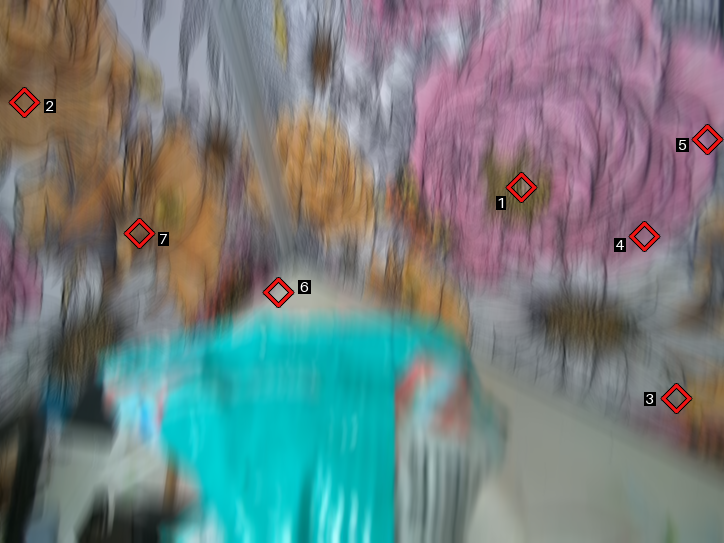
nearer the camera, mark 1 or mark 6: mark 1
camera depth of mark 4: 14.8 inches
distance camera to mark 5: 12.3 inches
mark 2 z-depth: 14.1 inches
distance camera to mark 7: 20.0 inches
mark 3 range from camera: 18.0 inches
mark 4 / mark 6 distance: 25.4 inches
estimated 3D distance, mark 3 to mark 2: 37.1 inches
